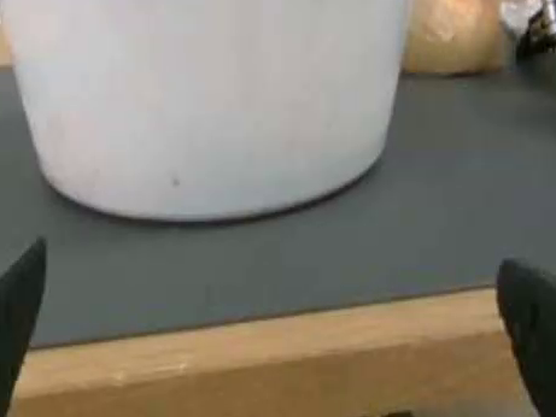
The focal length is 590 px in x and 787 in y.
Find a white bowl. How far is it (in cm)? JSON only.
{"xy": [206, 53], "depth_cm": 23.8}
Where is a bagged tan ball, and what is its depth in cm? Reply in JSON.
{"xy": [455, 35], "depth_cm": 42.0}
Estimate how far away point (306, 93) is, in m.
0.255
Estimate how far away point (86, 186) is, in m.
0.285
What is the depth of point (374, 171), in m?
0.316
